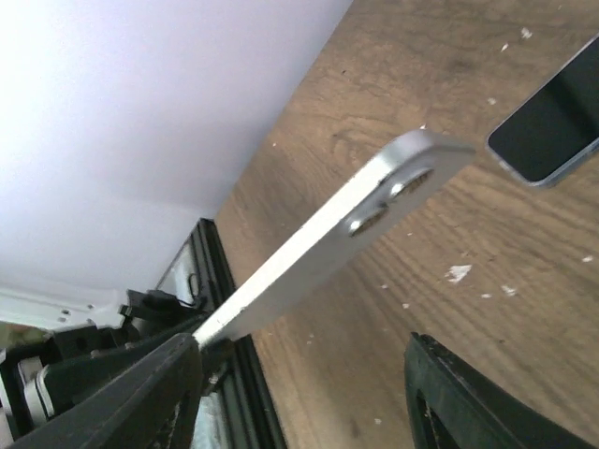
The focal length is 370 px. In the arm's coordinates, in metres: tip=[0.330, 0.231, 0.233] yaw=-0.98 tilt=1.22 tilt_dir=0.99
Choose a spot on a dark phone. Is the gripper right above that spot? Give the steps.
Dark phone: at (549, 135)
Where the gripper would land: (571, 424)
Gap right in the image ≈ 0.061 m (measured in the arm's xy plane; from this camera angle, the point appears left of the landing spot)
Gap up in the image ≈ 0.190 m
Image right, in the arm's axes = (cos(yaw), sin(yaw)) = (cos(-0.98), sin(-0.98)) = (0.557, -0.830)
Image up, in the arm's axes = (-sin(yaw), cos(yaw)) = (0.830, 0.557)
Move = gap right × image right + gap up × image up = 0.061 × (0.557, -0.830) + 0.190 × (0.830, 0.557) = (0.192, 0.055) m
Goal = tip + move = (0.330, 0.231) + (0.192, 0.055) = (0.522, 0.286) m
Length of the move = √(0.192² + 0.055²) = 0.200 m
Lined up (within 0.02 m)? 0.200 ≥ 0.02, so no
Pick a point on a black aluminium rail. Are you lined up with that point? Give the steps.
Black aluminium rail: at (253, 425)
Where the gripper would land: (571, 424)
Gap right in the image ≈ -0.332 m
Gap up in the image ≈ 0.023 m
Image right, in the arm's axes = (cos(yaw), sin(yaw)) = (cos(-0.98), sin(-0.98)) = (0.557, -0.830)
Image up, in the arm's axes = (-sin(yaw), cos(yaw)) = (0.830, 0.557)
Move = gap right × image right + gap up × image up = -0.332 × (0.557, -0.830) + 0.023 × (0.830, 0.557) = (-0.166, 0.288) m
Goal = tip + move = (0.330, 0.231) + (-0.166, 0.288) = (0.164, 0.519) m
Length of the move = √((-0.166)² + 0.288²) = 0.332 m
Lined up (within 0.02 m)? 0.332 ≥ 0.02, so no
